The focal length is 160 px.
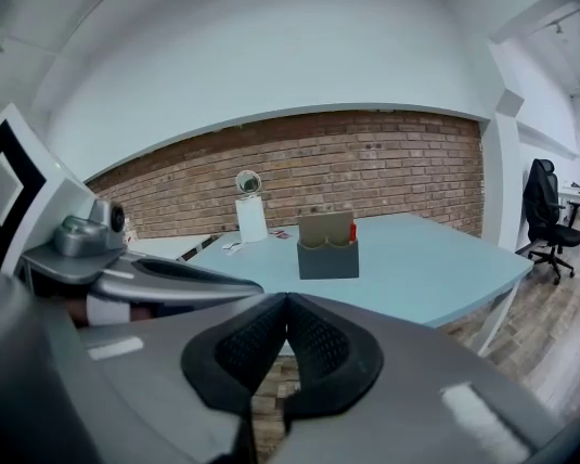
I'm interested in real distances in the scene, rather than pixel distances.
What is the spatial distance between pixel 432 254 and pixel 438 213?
2.594 ft

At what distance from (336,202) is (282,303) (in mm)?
916

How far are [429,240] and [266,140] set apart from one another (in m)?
0.945

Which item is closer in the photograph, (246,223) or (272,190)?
(246,223)

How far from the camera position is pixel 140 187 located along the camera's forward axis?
97.9 cm

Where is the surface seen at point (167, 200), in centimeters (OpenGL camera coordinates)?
(-88.3, 21.5, -99.5)

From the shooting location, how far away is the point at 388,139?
815 millimetres

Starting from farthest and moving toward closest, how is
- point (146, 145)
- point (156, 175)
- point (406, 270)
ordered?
point (156, 175) → point (146, 145) → point (406, 270)

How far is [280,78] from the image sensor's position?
2.105 feet

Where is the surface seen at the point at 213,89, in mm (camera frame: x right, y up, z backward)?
(-429, 785, -660)

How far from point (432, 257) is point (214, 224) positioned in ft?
3.684

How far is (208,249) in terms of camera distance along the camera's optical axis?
0.738 metres

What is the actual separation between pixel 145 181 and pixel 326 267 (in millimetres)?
1395

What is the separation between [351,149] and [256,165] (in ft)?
1.883

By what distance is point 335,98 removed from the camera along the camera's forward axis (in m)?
0.666

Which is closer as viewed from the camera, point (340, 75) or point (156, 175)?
point (340, 75)

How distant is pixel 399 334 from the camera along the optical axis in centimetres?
5.4

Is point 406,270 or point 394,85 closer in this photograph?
point 406,270

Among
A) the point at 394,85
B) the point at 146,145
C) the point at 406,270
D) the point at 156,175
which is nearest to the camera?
the point at 406,270

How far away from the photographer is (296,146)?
0.866 m

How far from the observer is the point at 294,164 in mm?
896

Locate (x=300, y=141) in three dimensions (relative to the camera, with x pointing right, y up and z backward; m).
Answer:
(0.065, 0.520, -0.856)

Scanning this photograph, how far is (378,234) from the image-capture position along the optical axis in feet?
2.172
